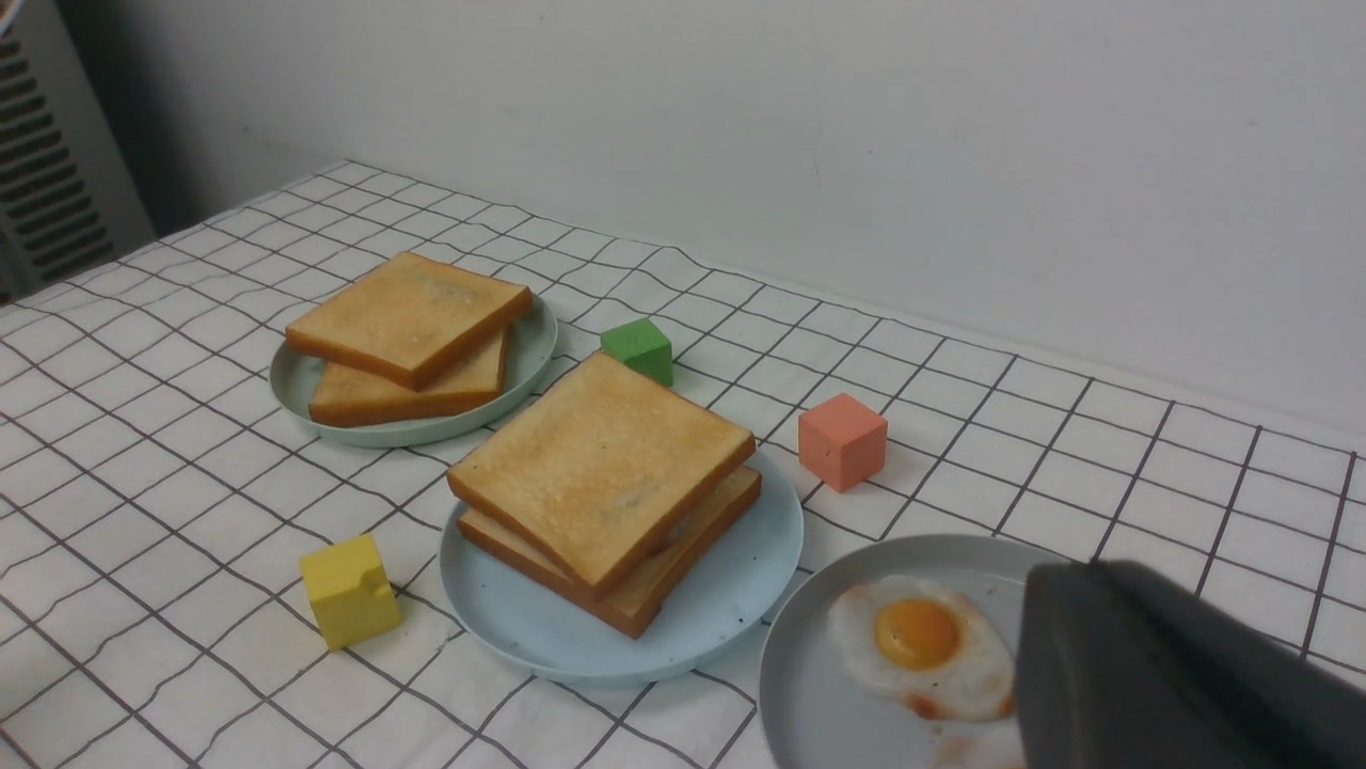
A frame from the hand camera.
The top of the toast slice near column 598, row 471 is 5.7 cm above the work surface.
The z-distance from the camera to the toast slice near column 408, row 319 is 64.8 cm.
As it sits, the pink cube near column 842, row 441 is 3.5 cm tall.
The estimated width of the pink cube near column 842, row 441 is 5.4 cm.
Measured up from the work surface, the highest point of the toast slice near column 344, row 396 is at 2.1 cm.
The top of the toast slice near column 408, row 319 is 3.8 cm above the work surface.
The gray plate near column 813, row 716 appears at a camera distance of 42.3 cm.
